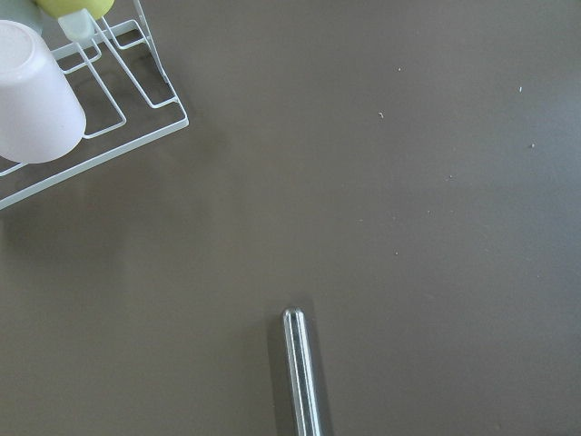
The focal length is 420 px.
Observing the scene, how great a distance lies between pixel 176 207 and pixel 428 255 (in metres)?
0.264

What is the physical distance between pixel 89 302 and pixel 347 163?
29.2 centimetres

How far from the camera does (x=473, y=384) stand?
1.352 feet

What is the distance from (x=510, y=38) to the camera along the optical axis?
517 millimetres

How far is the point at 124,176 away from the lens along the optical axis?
42.9 cm

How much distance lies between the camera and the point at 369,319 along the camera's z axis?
41.8cm

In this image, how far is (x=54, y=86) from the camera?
0.305 metres

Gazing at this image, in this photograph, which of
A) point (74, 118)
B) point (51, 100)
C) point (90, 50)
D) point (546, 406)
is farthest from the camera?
point (90, 50)

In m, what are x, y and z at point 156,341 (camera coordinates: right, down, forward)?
(-0.125, 0.112, 0.394)

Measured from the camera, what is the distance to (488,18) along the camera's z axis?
0.521 m

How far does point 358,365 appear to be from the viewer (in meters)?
0.406

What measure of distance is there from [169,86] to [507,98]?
1.268ft

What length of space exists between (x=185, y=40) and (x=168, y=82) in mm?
61

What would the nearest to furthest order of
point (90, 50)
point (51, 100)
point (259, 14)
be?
point (51, 100) → point (90, 50) → point (259, 14)

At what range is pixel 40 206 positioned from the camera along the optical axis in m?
0.414

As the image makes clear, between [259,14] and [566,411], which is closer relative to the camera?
[566,411]

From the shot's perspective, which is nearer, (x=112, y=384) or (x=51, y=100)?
(x=51, y=100)

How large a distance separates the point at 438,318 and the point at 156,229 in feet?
0.971

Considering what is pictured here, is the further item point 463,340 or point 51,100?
point 463,340

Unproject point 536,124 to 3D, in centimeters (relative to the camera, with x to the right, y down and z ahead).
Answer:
(28.6, -11.1, 49.1)

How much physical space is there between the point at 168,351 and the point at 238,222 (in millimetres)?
140

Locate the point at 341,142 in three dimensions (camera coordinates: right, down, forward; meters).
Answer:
(0.056, -0.086, 0.461)

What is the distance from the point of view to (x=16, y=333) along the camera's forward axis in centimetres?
38.3
